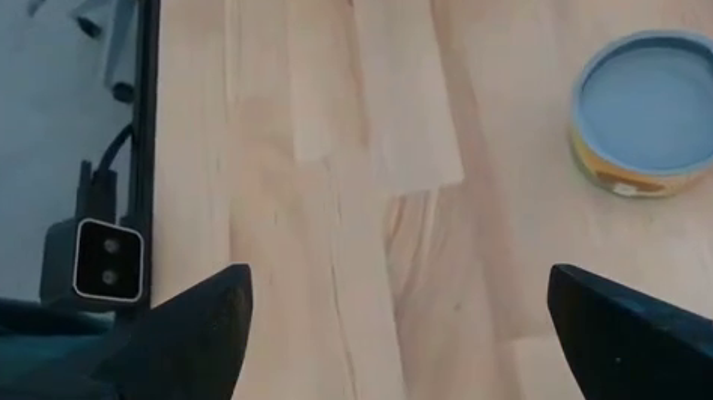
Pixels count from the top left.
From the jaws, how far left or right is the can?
right: 11.4 centimeters
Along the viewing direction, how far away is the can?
about 19.9 centimeters
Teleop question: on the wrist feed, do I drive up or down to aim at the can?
up
